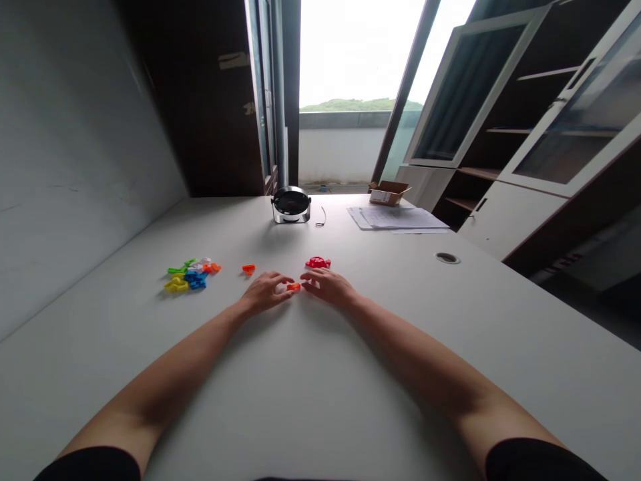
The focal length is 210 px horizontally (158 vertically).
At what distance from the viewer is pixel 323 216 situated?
0.916m

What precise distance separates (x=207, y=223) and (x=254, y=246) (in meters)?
0.289

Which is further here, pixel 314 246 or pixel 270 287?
pixel 314 246

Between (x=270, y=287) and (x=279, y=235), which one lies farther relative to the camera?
(x=279, y=235)

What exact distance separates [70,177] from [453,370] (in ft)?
3.255

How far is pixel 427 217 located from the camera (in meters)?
0.972

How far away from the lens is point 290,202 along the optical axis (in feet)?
2.505

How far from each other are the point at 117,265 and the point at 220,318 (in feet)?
1.533

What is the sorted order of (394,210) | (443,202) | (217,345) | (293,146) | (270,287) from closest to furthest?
(217,345), (270,287), (394,210), (293,146), (443,202)

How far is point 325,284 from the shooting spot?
476mm

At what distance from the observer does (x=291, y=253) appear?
67.7 cm

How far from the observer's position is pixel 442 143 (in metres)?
1.932

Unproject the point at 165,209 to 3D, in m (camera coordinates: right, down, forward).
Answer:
(-0.719, -0.191, 0.868)

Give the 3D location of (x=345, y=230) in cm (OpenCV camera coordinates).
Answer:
(9.2, -5.3, 82.0)

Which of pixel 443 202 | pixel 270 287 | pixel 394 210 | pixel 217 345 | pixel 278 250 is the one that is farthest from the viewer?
pixel 443 202

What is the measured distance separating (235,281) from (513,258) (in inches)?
78.12

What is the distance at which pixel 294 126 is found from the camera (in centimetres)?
173.0

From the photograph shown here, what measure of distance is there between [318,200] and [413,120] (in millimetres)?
1506

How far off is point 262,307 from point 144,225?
0.724 meters

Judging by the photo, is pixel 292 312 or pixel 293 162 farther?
pixel 293 162

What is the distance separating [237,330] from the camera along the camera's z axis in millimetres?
377

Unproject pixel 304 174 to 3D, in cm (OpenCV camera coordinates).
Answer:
(-24.9, -130.7, 310.7)

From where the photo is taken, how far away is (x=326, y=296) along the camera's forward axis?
0.473 metres
